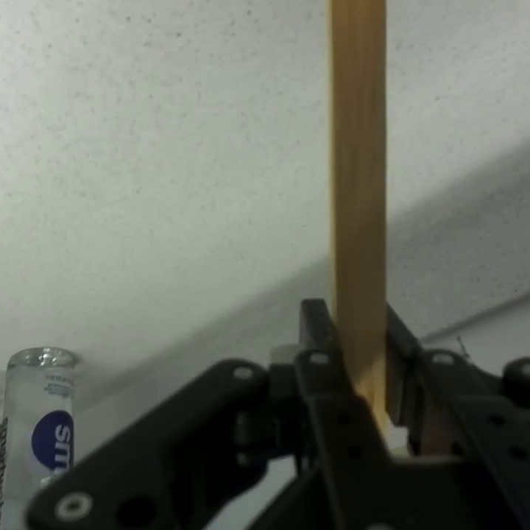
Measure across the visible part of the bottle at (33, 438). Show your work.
True size ≈ 7.1 cm
Edge pixels: (1, 437), (72, 441)
Size in pixels = √((72 - 1)² + (441 - 437)²) = 71 px
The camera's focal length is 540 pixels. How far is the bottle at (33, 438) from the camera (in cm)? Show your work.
Depth = focal length · true size / size in pixels = 540 · 7.1 / 71 = 54.0 cm
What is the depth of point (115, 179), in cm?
39.9
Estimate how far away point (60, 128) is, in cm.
35.0
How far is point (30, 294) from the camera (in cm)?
51.1
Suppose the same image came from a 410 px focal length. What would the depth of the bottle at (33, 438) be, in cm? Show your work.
Depth = focal length · true size / size in pixels = 410 · 7.1 / 71 = 41.0 cm
